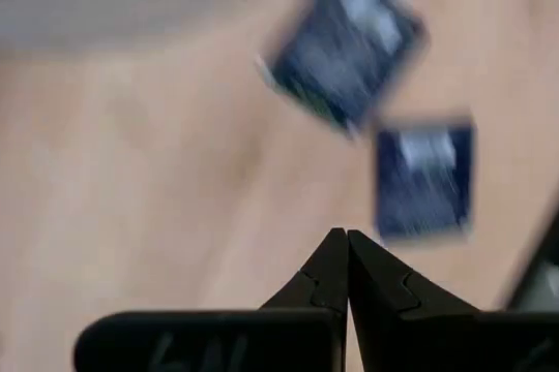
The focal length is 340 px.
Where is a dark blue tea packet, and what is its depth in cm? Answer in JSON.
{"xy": [424, 153], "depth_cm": 20.3}
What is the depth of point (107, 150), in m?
0.18
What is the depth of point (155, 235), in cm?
19.0
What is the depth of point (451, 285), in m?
0.23
